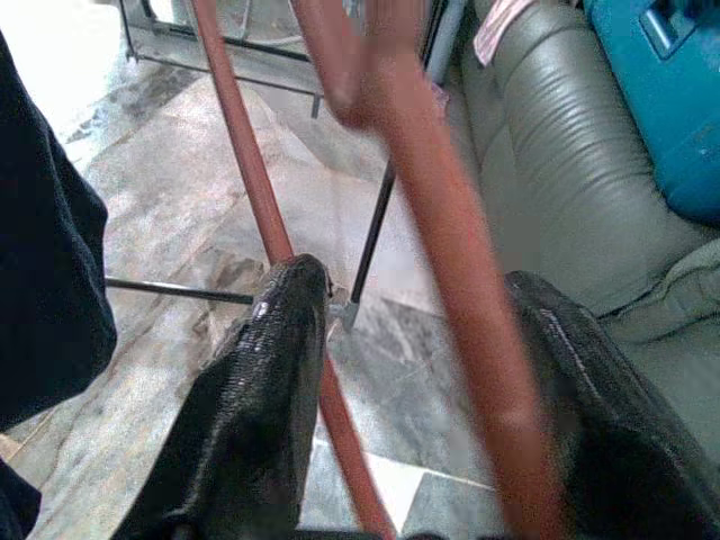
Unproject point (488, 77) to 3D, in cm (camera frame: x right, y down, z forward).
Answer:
(29.6, -43.2, 103.0)

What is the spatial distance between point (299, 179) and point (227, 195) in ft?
0.53

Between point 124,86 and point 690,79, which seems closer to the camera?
point 690,79

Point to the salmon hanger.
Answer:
[438,226]

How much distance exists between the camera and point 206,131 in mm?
1027

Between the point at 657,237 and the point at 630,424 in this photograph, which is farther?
the point at 657,237

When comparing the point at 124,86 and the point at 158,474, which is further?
the point at 124,86

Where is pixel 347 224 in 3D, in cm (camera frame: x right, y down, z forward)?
(-2.7, -8.9, 97.5)

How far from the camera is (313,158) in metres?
1.05

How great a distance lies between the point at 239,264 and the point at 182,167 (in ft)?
0.88

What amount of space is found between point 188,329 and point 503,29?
874 mm

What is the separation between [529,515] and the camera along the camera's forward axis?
0.210 ft

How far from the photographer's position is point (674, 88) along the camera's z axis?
1.954 ft

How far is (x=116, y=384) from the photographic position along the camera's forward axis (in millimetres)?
708

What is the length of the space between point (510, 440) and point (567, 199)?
27.30 inches

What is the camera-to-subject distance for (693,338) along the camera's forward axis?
511 millimetres

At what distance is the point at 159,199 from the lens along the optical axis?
0.91m

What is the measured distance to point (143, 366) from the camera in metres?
0.73
